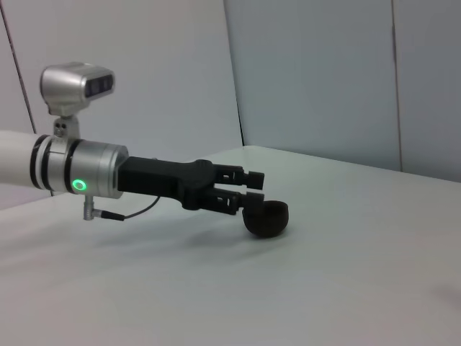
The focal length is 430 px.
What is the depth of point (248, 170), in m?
0.764
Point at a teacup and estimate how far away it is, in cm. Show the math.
Location: (266, 218)
Edge pixels: (243, 219), (288, 219)
Size in the image = 288 - 243 = 45 px
Real size: about 4.8 cm
Depth = focal length * real size / size in the image = 430 * 4.8 / 45 = 45.9 cm
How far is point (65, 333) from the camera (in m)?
0.355
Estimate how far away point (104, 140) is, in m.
0.817
